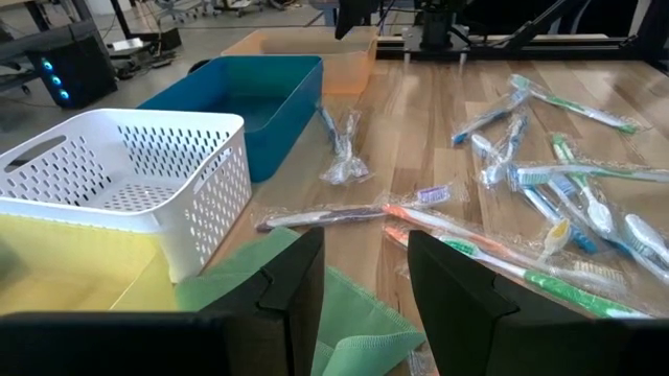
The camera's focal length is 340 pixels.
Q1. Would cropping away the right half of the photo leave the part of the white basket at (x=142, y=171) in it?
A1. Yes.

Q2. To slide the white basket at (x=142, y=171) away from the centre of the photo, which side of it should I push, right or left?
A2. Right.

